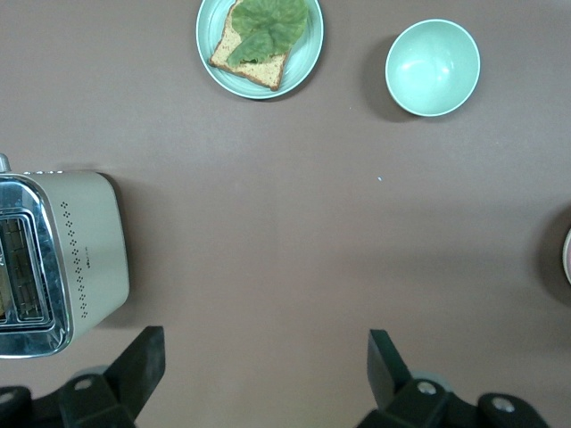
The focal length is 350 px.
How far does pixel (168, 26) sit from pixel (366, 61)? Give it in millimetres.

327 millimetres

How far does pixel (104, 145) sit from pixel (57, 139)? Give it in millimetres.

86 millimetres

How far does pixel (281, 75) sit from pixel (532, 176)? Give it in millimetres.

442 millimetres

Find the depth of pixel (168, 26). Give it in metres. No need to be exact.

0.56 metres

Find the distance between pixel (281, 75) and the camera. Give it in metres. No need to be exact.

0.54 metres

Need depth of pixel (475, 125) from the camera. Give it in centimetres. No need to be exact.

56 centimetres

